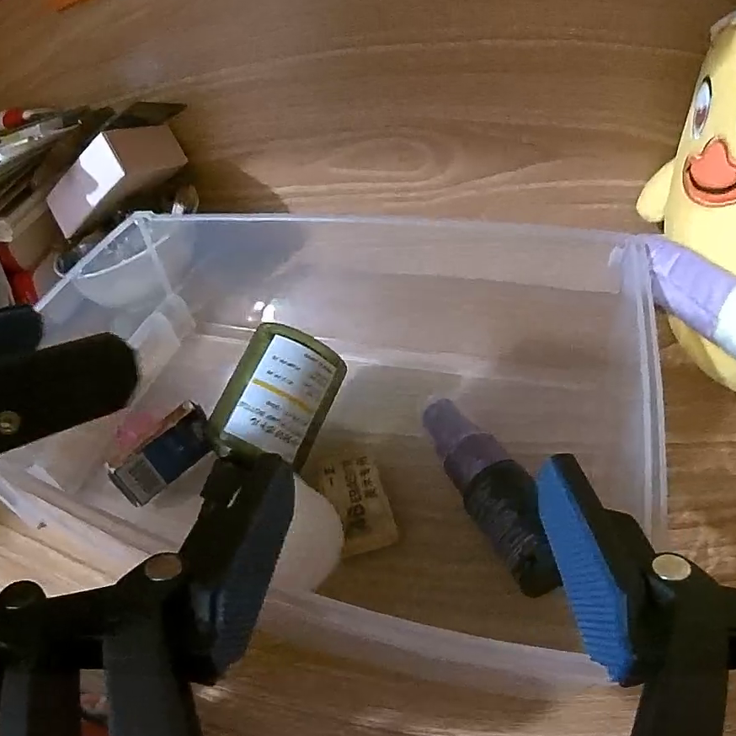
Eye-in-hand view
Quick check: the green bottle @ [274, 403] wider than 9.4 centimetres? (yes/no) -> No
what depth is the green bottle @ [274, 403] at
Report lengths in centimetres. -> 18.0
